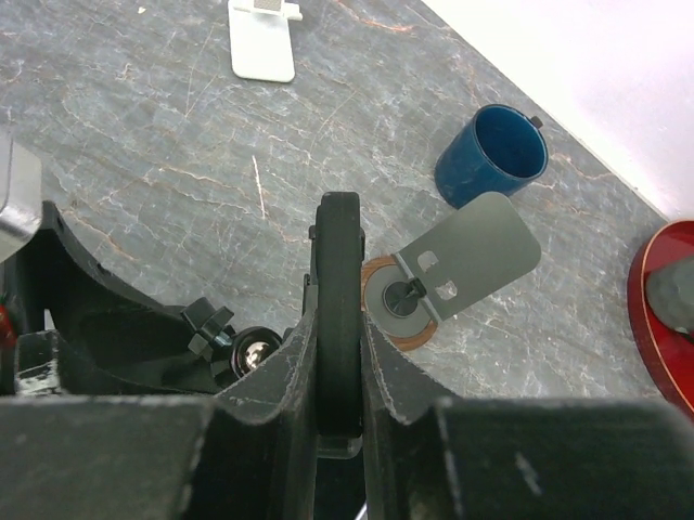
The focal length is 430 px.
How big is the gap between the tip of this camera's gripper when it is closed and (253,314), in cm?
23.0

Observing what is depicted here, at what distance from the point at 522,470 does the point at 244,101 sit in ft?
1.510

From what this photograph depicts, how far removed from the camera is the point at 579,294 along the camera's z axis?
0.489m

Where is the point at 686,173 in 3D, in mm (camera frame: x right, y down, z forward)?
(460, -117, 565)

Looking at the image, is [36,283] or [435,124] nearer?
[36,283]

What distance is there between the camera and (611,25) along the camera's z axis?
50.6cm

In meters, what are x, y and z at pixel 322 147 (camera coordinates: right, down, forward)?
(-0.024, -0.119, 0.447)

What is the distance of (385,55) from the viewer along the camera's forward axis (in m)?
0.525

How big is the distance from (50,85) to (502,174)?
42.2 centimetres

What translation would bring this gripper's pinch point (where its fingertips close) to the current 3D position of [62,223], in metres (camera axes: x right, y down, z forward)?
(-0.122, -0.037, 0.035)

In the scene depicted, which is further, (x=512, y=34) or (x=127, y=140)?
(x=512, y=34)

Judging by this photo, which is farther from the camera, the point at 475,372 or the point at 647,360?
the point at 647,360

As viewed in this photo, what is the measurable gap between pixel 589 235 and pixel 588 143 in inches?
5.99

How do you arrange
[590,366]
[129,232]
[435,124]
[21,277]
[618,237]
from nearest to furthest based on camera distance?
[21,277] < [129,232] < [590,366] < [435,124] < [618,237]

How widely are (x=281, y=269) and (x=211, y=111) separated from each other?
0.178m

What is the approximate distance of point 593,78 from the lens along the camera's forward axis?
554 mm

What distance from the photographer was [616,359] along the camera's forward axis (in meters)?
0.473

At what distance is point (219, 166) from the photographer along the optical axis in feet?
1.323

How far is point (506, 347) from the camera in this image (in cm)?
43.3

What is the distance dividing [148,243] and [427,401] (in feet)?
1.112

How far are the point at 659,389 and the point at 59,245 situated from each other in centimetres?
58.3

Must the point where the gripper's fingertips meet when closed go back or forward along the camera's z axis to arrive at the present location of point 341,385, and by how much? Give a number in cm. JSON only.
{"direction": "back", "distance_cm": 3.0}

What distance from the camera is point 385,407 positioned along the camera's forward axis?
0.222ft

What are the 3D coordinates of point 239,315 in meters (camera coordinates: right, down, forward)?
(-0.090, 0.047, 0.360)

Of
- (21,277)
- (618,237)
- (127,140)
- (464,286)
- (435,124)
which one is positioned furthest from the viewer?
(618,237)

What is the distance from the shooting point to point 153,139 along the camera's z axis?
0.392m

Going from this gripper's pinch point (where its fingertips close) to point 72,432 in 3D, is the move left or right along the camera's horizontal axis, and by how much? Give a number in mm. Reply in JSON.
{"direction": "left", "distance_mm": 19}
